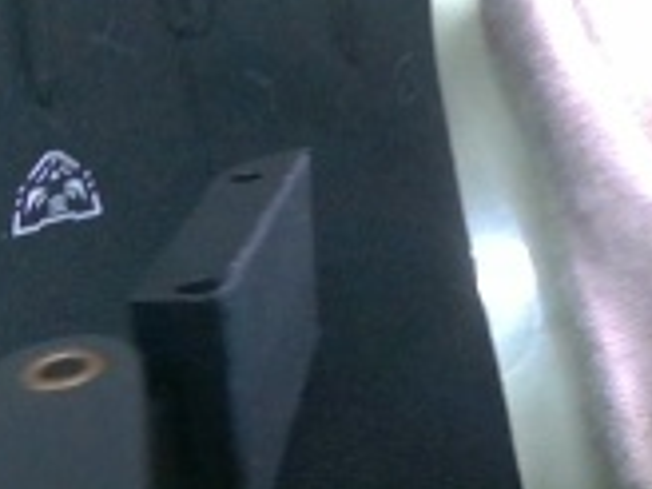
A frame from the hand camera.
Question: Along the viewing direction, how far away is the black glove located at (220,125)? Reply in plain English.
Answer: Somewhere near 142 millimeters.

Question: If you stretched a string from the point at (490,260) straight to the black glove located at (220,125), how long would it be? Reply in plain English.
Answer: It comes to 55 millimeters.

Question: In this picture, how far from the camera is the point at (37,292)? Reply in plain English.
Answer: Close to 141 millimeters.

